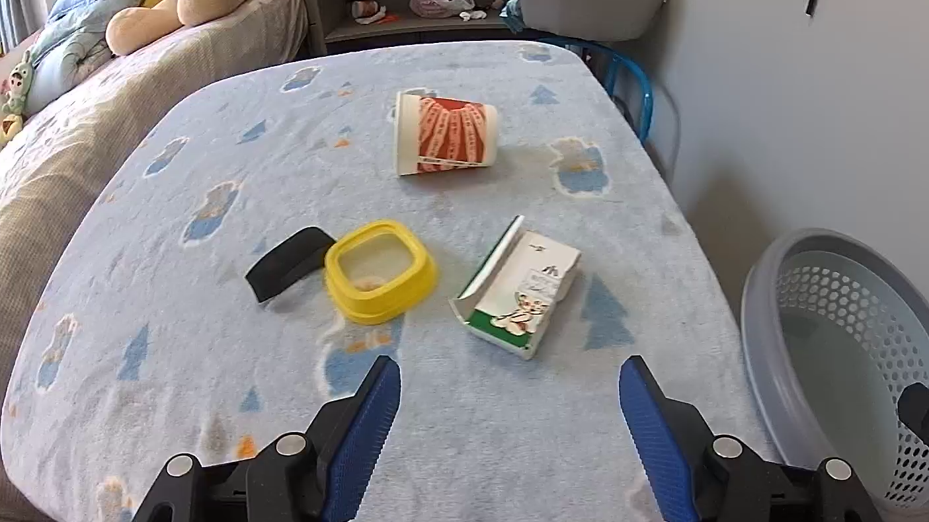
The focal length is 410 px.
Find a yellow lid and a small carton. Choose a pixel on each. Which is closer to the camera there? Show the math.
Yellow lid: at (369, 269), depth ≈ 26.0 cm
Small carton: at (505, 304), depth ≈ 21.5 cm
Compare the depths: 21.5 < 26.0
Answer: small carton
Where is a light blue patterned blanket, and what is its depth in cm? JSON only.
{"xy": [508, 513], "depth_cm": 16.8}
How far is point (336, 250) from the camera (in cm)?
24.9
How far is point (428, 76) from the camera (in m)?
0.471
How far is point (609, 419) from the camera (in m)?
0.200
